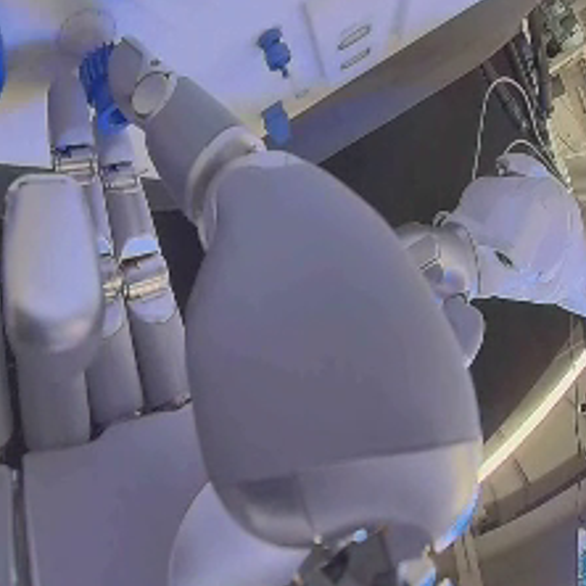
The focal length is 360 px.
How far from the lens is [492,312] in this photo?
1.273 metres

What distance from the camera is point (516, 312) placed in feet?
4.241

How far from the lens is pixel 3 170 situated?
5.66 inches

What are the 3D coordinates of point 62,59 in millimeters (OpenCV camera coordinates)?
(-85, -68, 101)

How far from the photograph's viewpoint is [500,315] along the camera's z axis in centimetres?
128.2

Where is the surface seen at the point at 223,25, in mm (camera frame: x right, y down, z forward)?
(-28, -96, 139)

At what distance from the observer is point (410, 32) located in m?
0.255

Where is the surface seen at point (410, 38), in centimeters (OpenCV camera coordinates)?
(11.1, -17.0, 27.5)

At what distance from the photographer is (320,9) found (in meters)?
0.157

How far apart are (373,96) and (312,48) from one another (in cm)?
24.3

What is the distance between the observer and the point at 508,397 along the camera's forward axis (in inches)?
53.60

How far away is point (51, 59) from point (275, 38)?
11.3 cm

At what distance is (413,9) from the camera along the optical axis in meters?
0.211

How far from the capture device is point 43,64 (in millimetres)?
97
